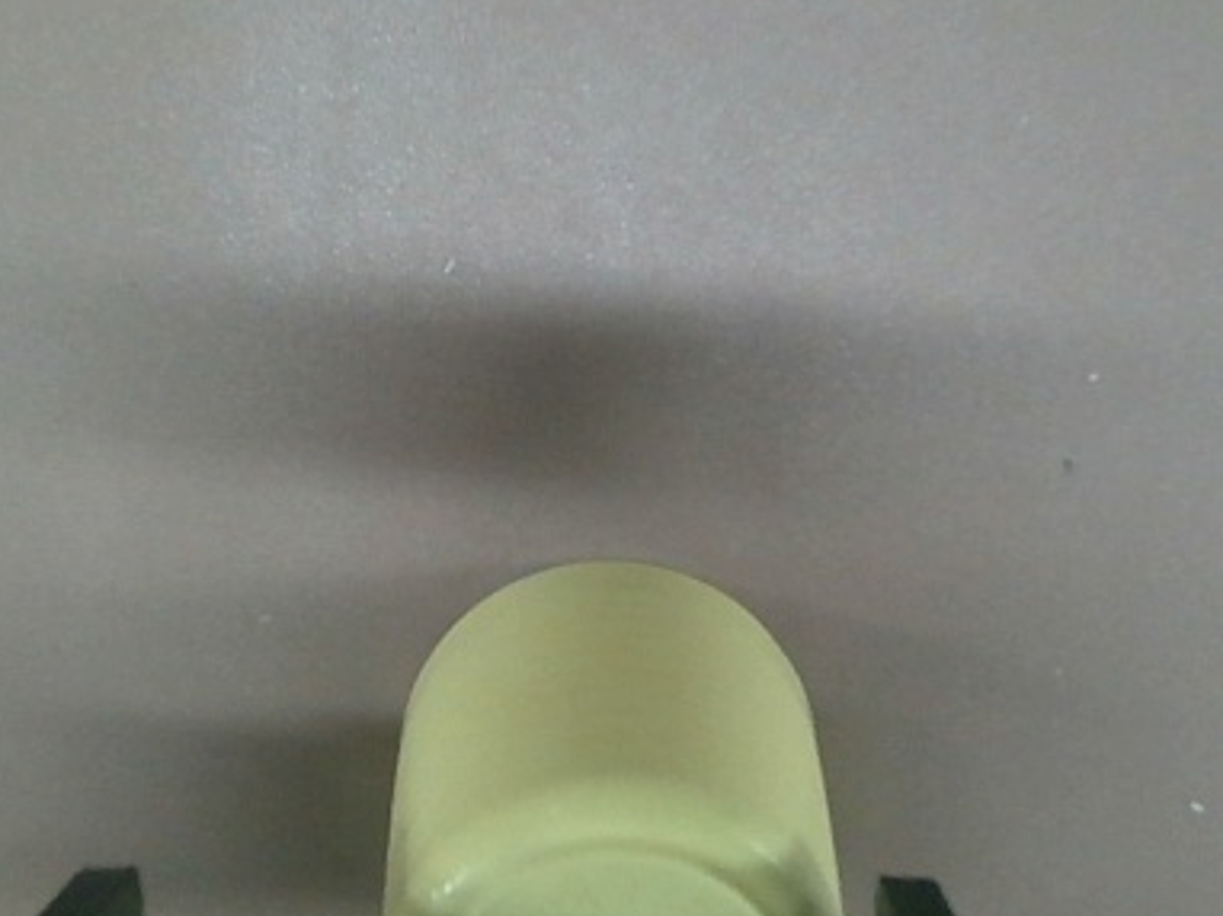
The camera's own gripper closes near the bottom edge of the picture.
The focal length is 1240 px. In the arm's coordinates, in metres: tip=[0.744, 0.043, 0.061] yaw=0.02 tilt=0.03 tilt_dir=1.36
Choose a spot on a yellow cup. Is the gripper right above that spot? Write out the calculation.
Yellow cup: at (613, 914)
Going straight down, the gripper lands at: (522, 907)
Offset right in the image ~ 0.012 m
Offset up in the image ~ 0.010 m
Image right, in the arm's axes = (cos(yaw), sin(yaw)) = (cos(0.02), sin(0.02)) = (1.000, 0.020)
Image up, in the arm's axes = (-sin(yaw), cos(yaw)) = (-0.020, 1.000)
Move = offset right * image right + offset up * image up = 0.012 * (1.000, 0.020) + 0.010 * (-0.020, 1.000) = (0.012, 0.010) m
New position = tip + move = (0.744, 0.043) + (0.012, 0.010) = (0.756, 0.053) m
Length of the move = sqrt(0.012**2 + 0.010**2) = 0.016 m
Lined up (within 0.02 m)? 0.016 < 0.02, so yes
